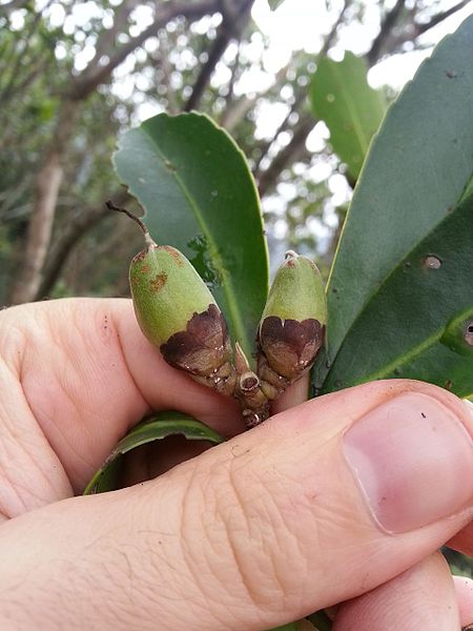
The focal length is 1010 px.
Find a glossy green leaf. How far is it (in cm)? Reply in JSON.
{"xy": [202, 208], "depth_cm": 16.5}
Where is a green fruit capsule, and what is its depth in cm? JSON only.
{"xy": [181, 313], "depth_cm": 14.0}
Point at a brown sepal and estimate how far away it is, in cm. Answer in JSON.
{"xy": [203, 350], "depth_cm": 14.2}
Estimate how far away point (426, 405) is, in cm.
13.8
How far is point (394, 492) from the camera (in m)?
0.137
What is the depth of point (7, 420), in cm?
16.9
